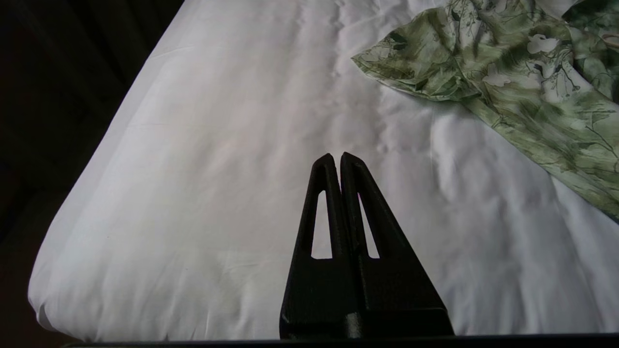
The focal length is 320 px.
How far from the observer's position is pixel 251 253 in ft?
0.979

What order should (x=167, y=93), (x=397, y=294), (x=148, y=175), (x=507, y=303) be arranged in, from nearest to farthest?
(x=397, y=294) < (x=507, y=303) < (x=148, y=175) < (x=167, y=93)

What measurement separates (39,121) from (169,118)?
906 mm

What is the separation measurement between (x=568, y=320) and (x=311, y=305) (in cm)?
31.5

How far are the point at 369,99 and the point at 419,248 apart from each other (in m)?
0.204

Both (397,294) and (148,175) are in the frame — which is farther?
(148,175)

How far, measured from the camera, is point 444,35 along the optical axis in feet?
1.612

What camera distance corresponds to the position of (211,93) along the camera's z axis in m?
0.409

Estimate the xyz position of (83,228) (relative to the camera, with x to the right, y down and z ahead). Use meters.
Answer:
(-0.222, 0.048, 0.306)

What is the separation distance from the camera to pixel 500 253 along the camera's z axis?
0.984ft

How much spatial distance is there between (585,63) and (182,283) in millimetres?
566

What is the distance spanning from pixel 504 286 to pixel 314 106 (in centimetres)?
28.1

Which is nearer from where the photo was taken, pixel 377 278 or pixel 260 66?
pixel 377 278

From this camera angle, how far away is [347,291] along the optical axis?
75mm

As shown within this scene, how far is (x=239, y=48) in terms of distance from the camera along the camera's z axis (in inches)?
18.21

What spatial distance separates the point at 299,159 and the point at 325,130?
0.053 meters

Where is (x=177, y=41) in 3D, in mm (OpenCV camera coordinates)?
(-199, -208, 469)

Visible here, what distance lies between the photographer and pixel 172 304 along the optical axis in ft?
0.894

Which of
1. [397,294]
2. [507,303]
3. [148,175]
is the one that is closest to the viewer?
[397,294]

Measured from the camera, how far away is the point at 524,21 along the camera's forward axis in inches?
20.04

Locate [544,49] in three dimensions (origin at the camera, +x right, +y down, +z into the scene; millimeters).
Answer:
(356, -199, 472)

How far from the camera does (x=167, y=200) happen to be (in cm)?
32.5

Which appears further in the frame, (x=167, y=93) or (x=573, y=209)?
(x=167, y=93)
